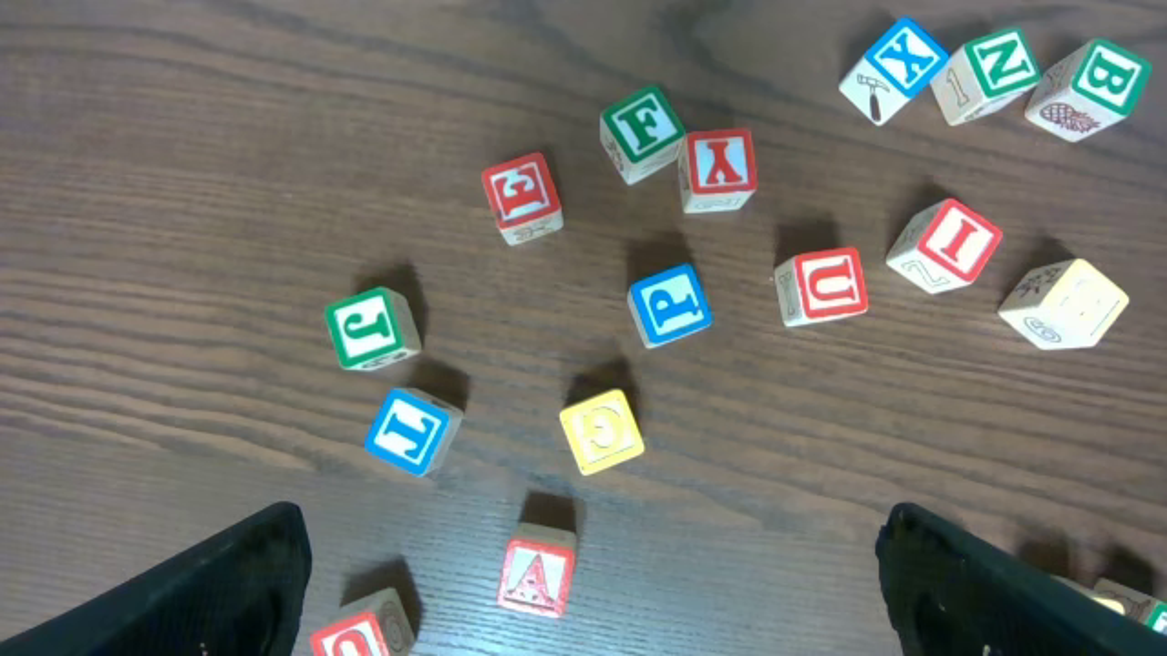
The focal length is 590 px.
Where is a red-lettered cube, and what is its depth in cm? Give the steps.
Location: (516, 181)
Opposite edges: (493, 209), (554, 189)
Apparent span = √((554 − 493)² + (209 − 189)²) = 64 px
Physical span ≈ 2.9 cm
Depth = focal length × physical span / apparent span = 590 × 2.9 / 64 = 26.7 cm
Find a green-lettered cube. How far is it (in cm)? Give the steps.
Location: (371, 317)
Opposite edges: (361, 294), (384, 365)
Apparent span = √((384 − 361)² + (365 − 294)²) = 75 px
Physical span ≈ 3.4 cm
Depth = focal length × physical span / apparent span = 590 × 3.4 / 75 = 26.7 cm
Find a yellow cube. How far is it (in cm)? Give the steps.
Location: (597, 420)
Opposite edges: (589, 400), (614, 463)
Apparent span = √((614 − 589)² + (463 − 400)²) = 68 px
Physical span ≈ 3.0 cm
Depth = focal length × physical span / apparent span = 590 × 3.0 / 68 = 26.0 cm
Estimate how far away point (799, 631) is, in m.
0.282
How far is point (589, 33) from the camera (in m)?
0.310
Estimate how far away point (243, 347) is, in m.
0.296
